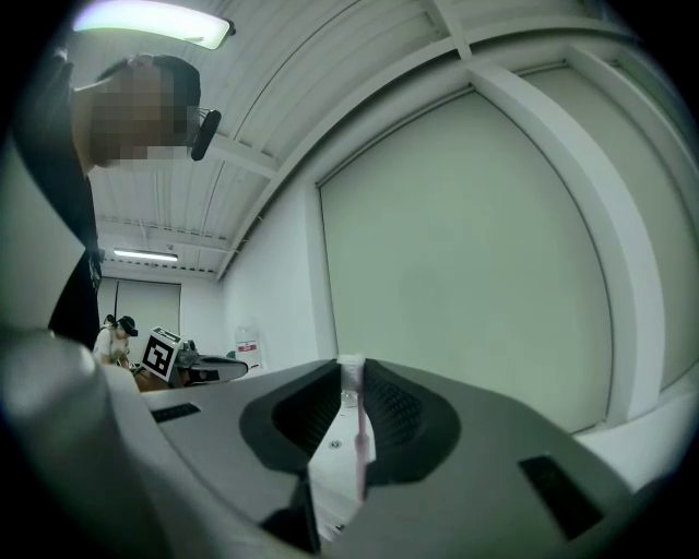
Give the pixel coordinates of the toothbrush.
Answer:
(357, 437)

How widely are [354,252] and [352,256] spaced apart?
2.8 cm

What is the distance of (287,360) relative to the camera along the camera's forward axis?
50.09 inches

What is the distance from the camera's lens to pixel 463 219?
0.71 meters

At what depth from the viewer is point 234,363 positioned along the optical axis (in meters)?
0.25

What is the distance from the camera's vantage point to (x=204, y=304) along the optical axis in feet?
11.05

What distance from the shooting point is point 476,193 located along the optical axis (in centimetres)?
66.9

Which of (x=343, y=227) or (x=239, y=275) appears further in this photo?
(x=239, y=275)

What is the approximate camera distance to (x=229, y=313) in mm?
2868

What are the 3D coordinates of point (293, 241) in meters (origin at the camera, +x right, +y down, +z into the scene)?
(-0.499, -0.311, 1.356)

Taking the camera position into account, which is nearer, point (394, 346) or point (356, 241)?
point (394, 346)

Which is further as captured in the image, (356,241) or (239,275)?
(239,275)

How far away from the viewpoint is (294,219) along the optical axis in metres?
1.40

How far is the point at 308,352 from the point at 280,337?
441mm

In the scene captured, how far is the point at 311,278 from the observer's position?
1.16 m

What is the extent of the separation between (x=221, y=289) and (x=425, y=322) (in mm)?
4868

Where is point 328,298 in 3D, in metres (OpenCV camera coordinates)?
(-0.172, 0.153, 1.213)

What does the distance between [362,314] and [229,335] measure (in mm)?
3328
